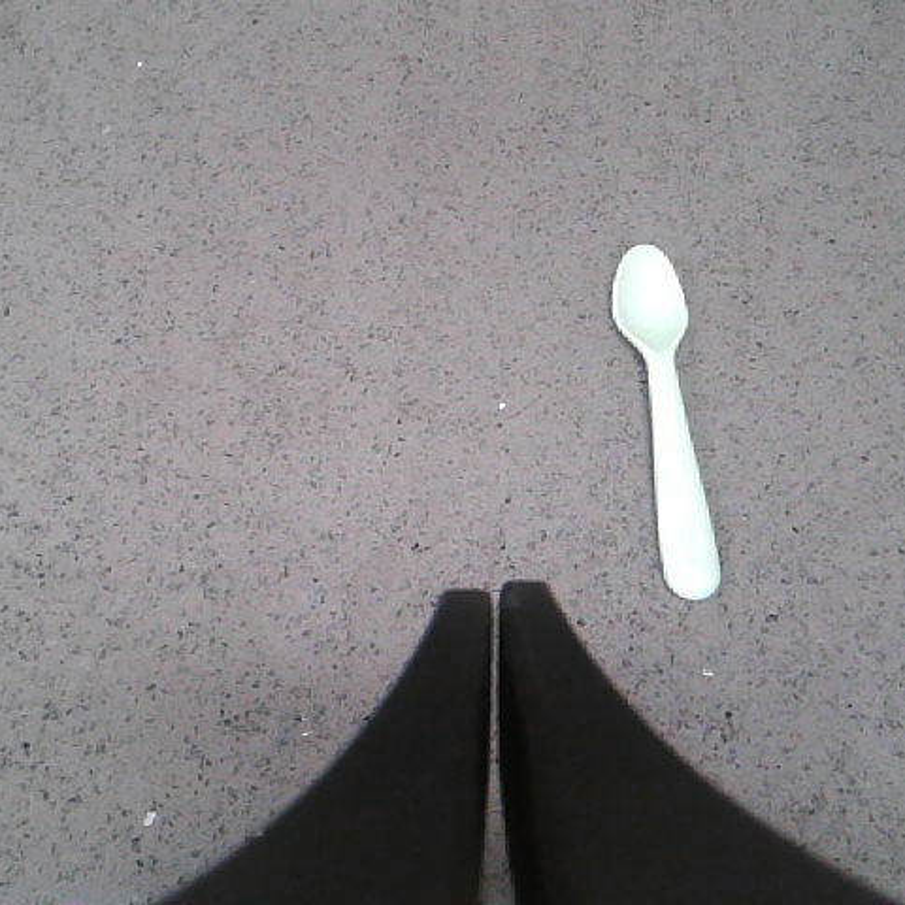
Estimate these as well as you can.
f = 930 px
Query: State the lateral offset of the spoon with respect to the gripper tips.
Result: Right by 0.072 metres
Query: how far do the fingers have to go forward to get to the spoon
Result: 0.291 metres
